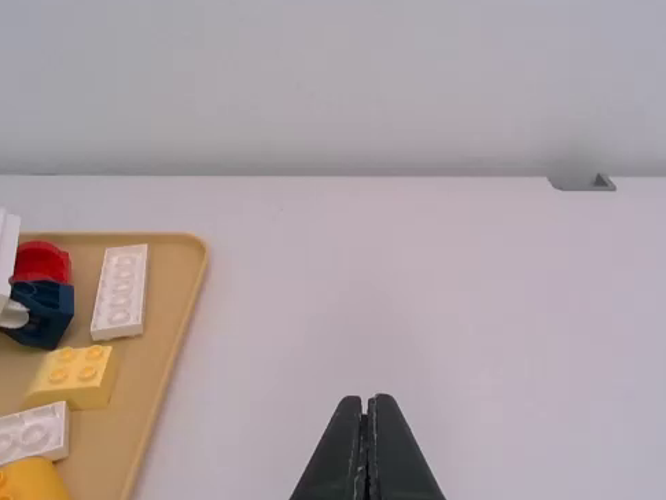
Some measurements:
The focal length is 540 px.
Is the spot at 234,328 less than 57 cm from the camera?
Yes
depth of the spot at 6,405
33 cm
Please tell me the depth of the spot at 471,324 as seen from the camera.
38 cm
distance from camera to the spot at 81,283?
42 cm
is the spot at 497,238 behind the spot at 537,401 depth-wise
Yes
